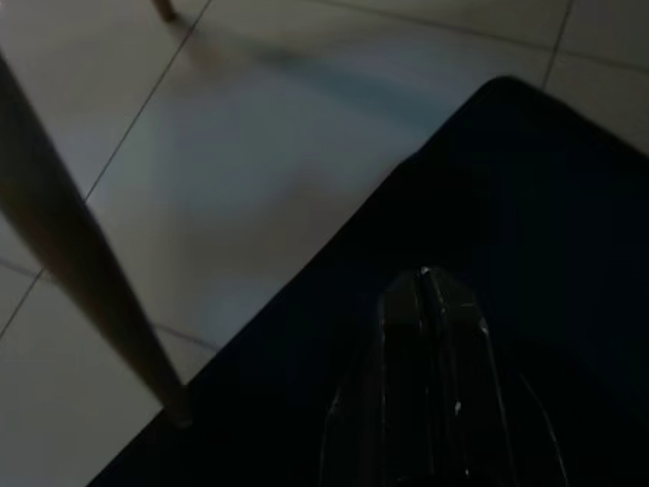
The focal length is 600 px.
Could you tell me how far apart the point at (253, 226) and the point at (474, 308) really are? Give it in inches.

32.2

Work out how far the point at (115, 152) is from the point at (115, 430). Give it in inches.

17.3

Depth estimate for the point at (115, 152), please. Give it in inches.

39.5

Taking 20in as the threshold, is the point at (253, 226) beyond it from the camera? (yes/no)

yes

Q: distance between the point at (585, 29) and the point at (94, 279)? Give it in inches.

32.6

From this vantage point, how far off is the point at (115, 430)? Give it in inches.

31.9

